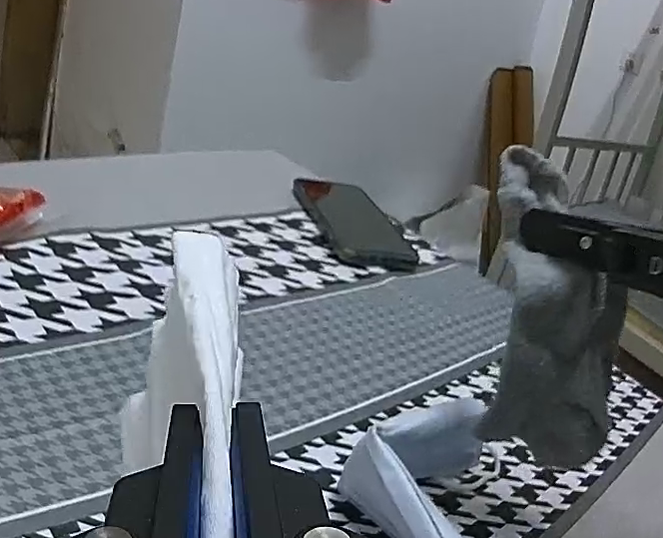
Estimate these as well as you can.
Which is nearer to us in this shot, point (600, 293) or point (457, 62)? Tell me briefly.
Point (600, 293), I think.
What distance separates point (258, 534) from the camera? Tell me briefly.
7.6 centimeters, roughly.
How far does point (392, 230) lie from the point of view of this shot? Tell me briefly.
Somewhere near 58.1 centimeters.
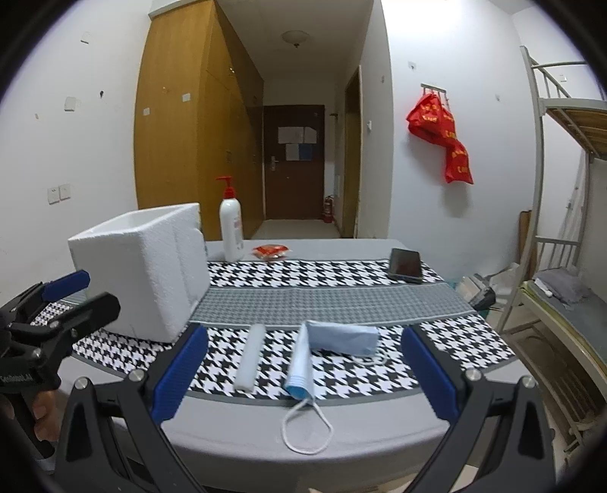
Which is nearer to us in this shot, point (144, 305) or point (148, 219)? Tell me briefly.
Point (144, 305), I think.
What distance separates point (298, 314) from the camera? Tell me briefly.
35.3 centimeters, roughly.
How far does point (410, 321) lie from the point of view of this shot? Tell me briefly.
Somewhere near 32.3 centimeters.
